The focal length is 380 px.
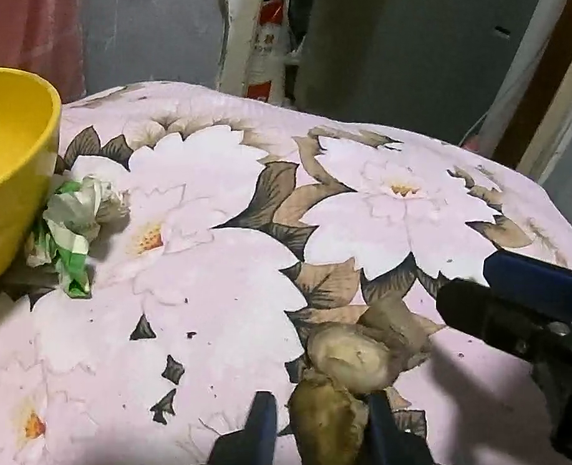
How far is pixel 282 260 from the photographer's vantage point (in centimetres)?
15.5

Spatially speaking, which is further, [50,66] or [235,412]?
[50,66]

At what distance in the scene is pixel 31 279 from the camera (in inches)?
5.26

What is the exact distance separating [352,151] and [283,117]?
0.051m

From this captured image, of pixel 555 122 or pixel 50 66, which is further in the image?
pixel 555 122

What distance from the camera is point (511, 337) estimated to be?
99 mm

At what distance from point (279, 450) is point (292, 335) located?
4.4 centimetres

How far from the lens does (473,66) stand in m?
0.965

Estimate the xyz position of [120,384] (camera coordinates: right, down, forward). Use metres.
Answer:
(-0.057, 0.048, 0.113)

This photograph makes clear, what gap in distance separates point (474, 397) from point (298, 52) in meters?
1.506

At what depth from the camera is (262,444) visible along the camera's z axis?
8.8cm

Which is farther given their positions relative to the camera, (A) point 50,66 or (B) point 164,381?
(A) point 50,66

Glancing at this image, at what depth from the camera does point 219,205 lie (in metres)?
0.167

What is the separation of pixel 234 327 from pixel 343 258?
5.5 cm

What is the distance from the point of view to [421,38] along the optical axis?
0.890m

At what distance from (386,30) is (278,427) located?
0.989 meters

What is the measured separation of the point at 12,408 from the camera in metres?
0.093

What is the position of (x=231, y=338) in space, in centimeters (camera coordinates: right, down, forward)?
(-2.0, 3.8, 13.3)

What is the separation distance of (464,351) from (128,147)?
18.6 cm

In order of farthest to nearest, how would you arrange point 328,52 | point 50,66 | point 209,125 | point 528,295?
point 328,52
point 50,66
point 209,125
point 528,295

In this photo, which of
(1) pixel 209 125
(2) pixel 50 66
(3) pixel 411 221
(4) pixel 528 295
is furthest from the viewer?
(2) pixel 50 66

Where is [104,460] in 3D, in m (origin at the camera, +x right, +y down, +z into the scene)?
(-0.057, 0.065, 0.091)

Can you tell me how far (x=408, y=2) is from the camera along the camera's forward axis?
0.815 meters
